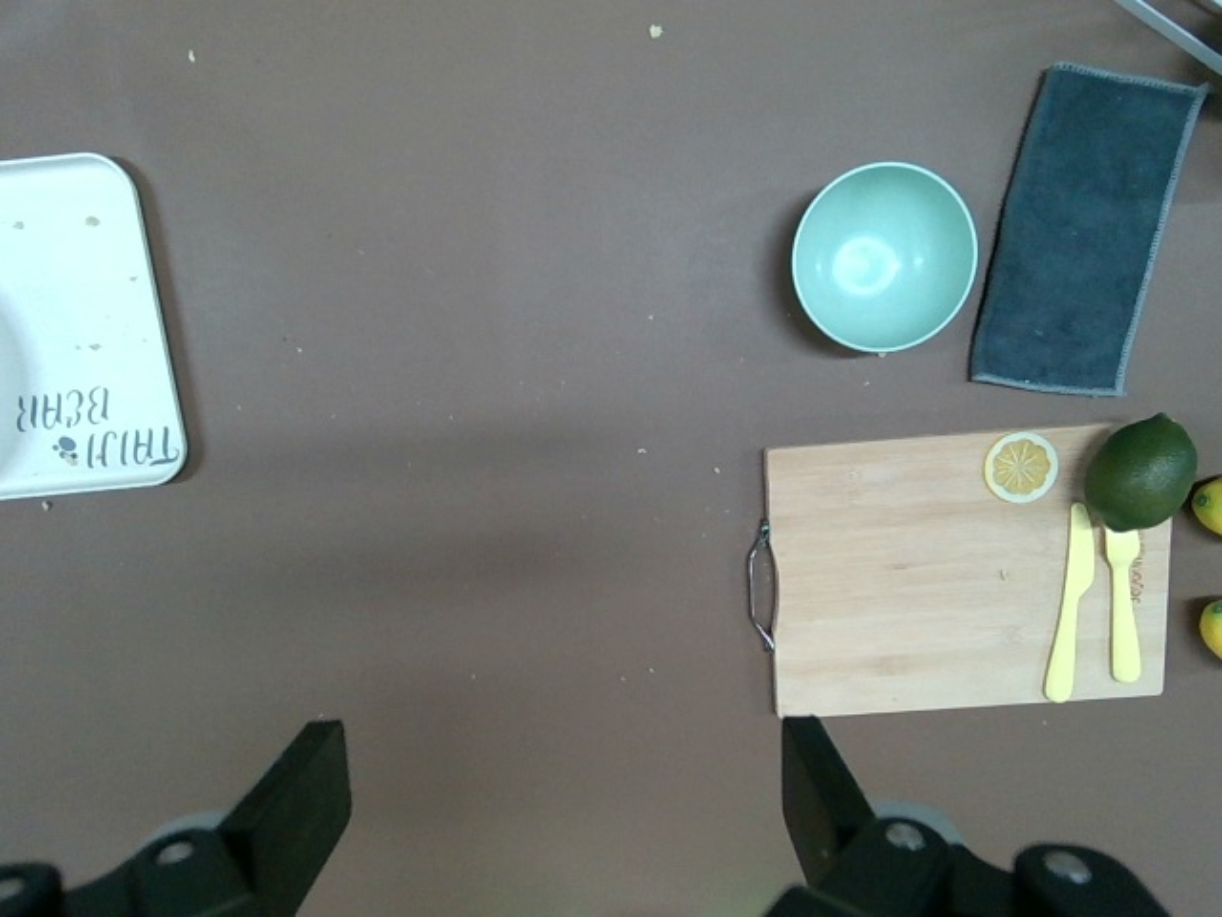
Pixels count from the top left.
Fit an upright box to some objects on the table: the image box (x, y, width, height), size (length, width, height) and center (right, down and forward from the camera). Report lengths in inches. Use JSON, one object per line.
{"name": "turquoise bowl", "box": [792, 162, 186, 191], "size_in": [5.1, 5.1, 1.8], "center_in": [8.0, -5.9, 22.0]}

